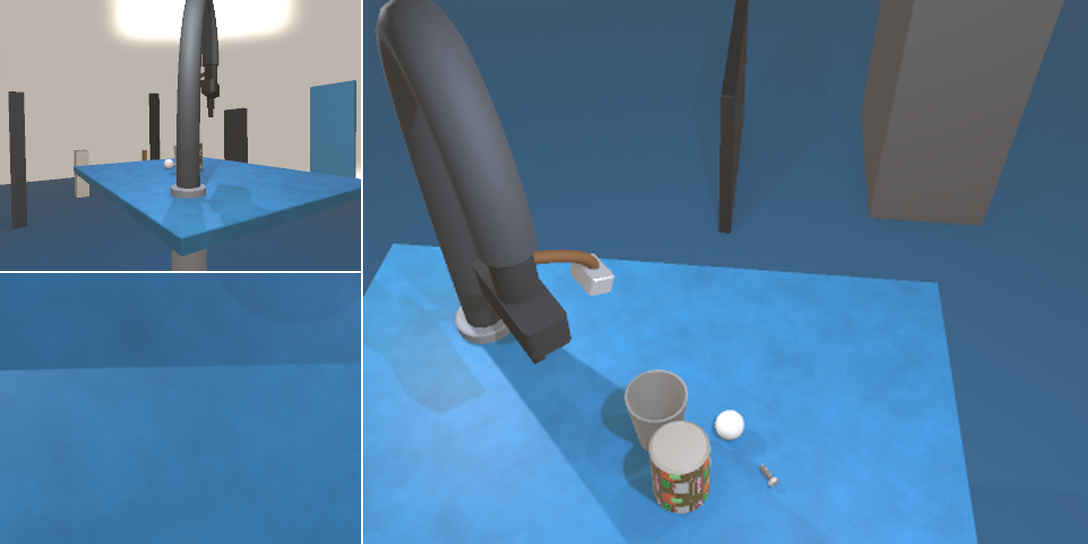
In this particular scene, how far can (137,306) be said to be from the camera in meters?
0.293

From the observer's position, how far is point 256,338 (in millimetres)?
292

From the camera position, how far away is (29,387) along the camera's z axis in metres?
0.317

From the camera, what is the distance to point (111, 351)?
0.304 m
